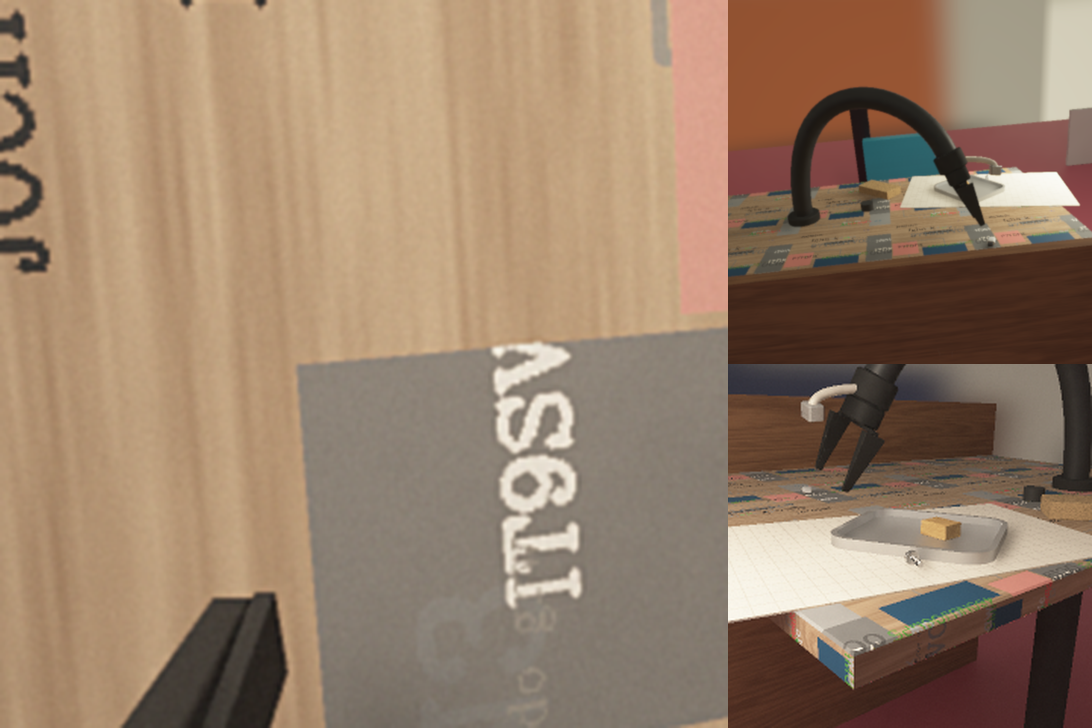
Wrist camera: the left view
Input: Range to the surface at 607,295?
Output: 130 mm.
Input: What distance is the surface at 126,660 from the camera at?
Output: Roughly 134 mm from the viewpoint.
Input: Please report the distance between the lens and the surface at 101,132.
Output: The surface at 101,132 sits about 124 mm away.
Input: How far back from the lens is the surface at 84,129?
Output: Its depth is about 123 mm.
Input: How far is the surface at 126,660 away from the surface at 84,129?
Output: I'd say 68 mm.
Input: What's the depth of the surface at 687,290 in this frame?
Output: It's 131 mm away.
